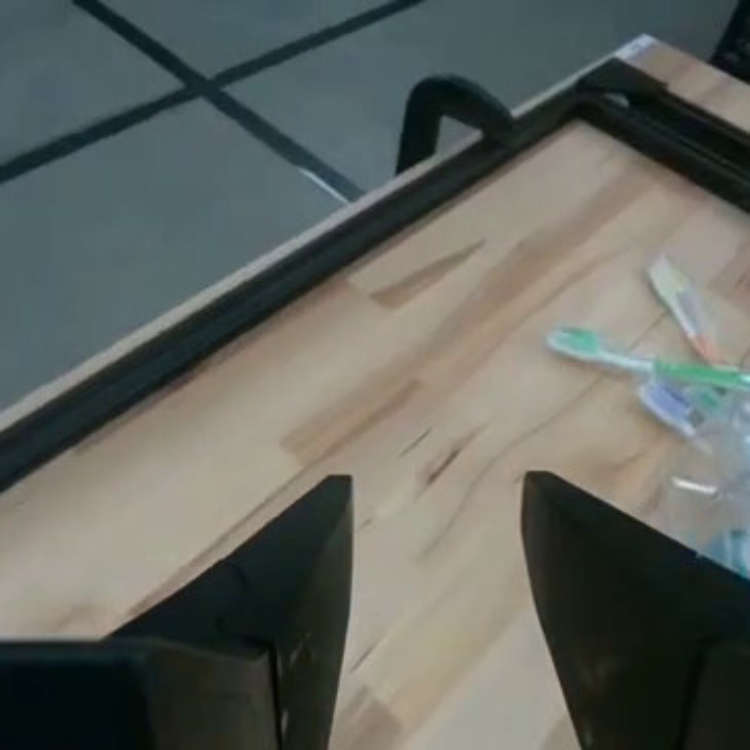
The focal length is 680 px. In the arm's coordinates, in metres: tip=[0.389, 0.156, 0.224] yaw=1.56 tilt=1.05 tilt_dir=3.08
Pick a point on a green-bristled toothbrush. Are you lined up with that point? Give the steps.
Green-bristled toothbrush: at (576, 342)
Spot straight below the gripper: below the image
Gap right in the image ≈ 0.132 m
Gap up in the image ≈ 0.244 m
Image right, in the arm's axes = (cos(yaw), sin(yaw)) = (cos(1.56), sin(1.56)) = (0.011, 1.000)
Image up, in the arm's axes = (-sin(yaw), cos(yaw)) = (-1.000, 0.011)
Move = gap right * image right + gap up * image up = 0.132 * (0.011, 1.000) + 0.244 * (-1.000, 0.011) = (-0.243, 0.135) m
Goal = tip + move = (0.389, 0.156) + (-0.243, 0.135) = (0.146, 0.291) m
Length of the move = sqrt((-0.243)^2 + 0.135^2) = 0.278 m
Lined up (within 0.02 m)? 0.278 >= 0.02, so no
